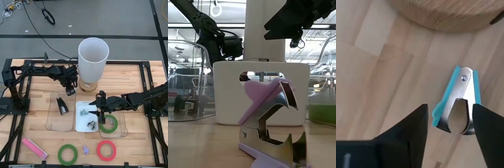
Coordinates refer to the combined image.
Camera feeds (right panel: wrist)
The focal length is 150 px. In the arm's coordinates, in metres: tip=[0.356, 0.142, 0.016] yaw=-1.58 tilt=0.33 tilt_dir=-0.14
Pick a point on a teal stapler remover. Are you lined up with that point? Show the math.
Teal stapler remover: pixel (460, 88)
Spot straight below the gripper: (448, 107)
Offset right in the image ≈ 0.010 m
Offset up in the image ≈ 0.017 m
Image right, in the arm's axes = (cos(yaw), sin(yaw)) = (cos(-1.58), sin(-1.58)) = (-0.009, -1.000)
Image up, in the arm's axes = (-sin(yaw), cos(yaw)) = (1.000, -0.009)
Move = offset right × image right + offset up × image up = 0.010 × (-0.009, -1.000) + 0.017 × (1.000, -0.009) = (0.017, -0.010) m
Goal = tip + move = (0.356, 0.142) + (0.017, -0.010) = (0.373, 0.132) m
Length of the move = √(0.017² + (-0.010)²) = 0.01972 m
Lined up (within 0.02 m)? 0.01972 < 0.02, so yes
